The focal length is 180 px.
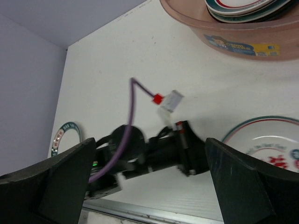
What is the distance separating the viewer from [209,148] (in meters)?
0.137

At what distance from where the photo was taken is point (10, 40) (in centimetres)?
79.3

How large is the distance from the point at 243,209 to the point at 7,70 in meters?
0.972

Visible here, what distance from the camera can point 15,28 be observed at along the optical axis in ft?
2.664

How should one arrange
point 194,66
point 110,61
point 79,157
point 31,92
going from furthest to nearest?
1. point 31,92
2. point 110,61
3. point 194,66
4. point 79,157

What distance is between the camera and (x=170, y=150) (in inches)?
12.18

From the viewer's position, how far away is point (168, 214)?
16.60 inches

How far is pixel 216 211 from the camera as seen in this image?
0.365m

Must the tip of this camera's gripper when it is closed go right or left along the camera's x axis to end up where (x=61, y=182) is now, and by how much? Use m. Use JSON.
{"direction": "left", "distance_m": 0.044}

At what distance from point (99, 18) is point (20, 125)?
0.572 metres

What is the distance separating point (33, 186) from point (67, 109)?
79.9 cm

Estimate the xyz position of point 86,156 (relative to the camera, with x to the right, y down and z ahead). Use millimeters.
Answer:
(-46, 30, 128)

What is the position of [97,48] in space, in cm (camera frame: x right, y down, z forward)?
(-23.3, -27.9, 78.4)

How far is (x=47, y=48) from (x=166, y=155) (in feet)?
2.997

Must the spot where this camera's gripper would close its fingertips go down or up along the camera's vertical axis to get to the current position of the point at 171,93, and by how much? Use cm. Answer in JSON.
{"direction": "up", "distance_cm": 6.0}

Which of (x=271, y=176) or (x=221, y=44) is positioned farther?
(x=221, y=44)

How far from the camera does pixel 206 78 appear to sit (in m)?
0.451

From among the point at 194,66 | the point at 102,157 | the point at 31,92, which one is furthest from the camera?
the point at 31,92

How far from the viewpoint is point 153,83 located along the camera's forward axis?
0.545m

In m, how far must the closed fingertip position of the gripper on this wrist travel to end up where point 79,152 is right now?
0.055

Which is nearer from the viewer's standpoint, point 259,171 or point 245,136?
point 259,171

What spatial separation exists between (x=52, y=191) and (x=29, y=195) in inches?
0.65

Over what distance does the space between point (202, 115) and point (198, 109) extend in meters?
0.017

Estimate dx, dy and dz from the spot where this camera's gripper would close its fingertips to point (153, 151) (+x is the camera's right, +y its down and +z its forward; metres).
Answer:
(0.005, 0.039, 0.152)

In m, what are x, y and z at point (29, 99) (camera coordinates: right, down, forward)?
(-0.551, -0.064, 0.824)

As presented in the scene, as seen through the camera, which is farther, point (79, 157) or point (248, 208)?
point (79, 157)

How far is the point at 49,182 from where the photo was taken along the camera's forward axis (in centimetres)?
8.2
